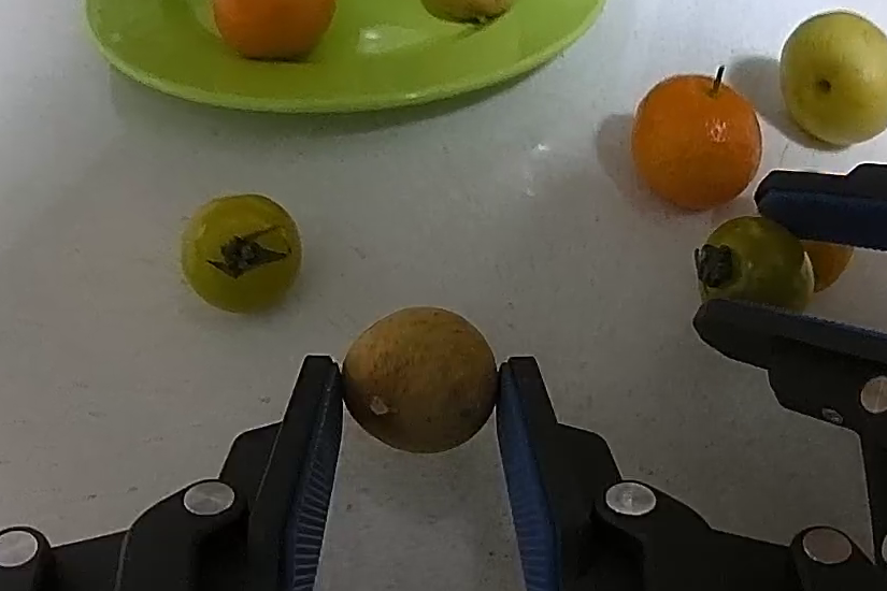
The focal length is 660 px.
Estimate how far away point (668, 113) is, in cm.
17.6
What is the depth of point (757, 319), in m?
0.12
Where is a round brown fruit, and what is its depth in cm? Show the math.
Pixel: (423, 372)
Opposite edges: (419, 307), (419, 451)
Apparent size = 451 - 307 = 144 px
Actual size: about 2.7 cm
Depth = focal length * actual size / apparent size = 660 * 2.7 / 144 = 12.4 cm
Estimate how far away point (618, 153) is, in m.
0.21
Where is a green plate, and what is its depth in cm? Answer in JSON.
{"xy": [386, 52], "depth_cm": 23.0}
